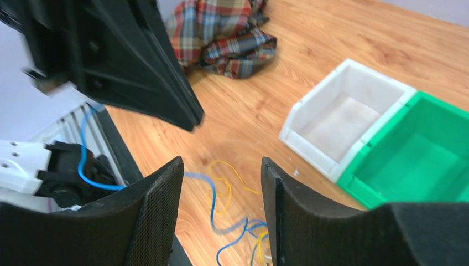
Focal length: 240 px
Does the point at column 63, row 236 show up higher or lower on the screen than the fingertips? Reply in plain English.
In the shot, the point at column 63, row 236 appears lower than the fingertips.
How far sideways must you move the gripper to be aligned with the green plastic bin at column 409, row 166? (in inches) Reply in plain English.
Taken left-right from the claw, the green plastic bin at column 409, row 166 is located 11.2 in right.
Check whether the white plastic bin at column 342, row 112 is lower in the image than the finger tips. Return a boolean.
False.
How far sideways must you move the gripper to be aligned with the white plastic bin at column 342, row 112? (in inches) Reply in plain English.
Taken left-right from the claw, the white plastic bin at column 342, row 112 is located 8.4 in right.
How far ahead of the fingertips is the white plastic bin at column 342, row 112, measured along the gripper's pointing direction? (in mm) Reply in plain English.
Depth-wise, along the approach, the white plastic bin at column 342, row 112 lies in front of the fingers by 239 mm.
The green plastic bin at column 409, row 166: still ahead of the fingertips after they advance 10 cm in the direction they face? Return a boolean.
true
